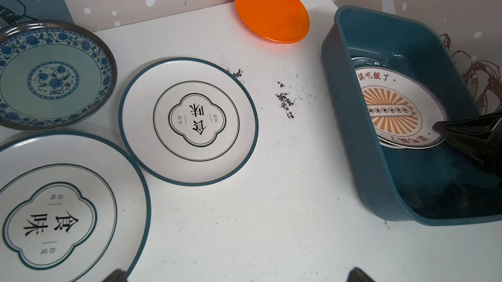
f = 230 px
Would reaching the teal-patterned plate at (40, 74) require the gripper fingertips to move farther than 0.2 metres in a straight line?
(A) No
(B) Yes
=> (B) Yes
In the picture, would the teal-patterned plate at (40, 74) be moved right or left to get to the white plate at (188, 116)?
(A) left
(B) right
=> (B) right
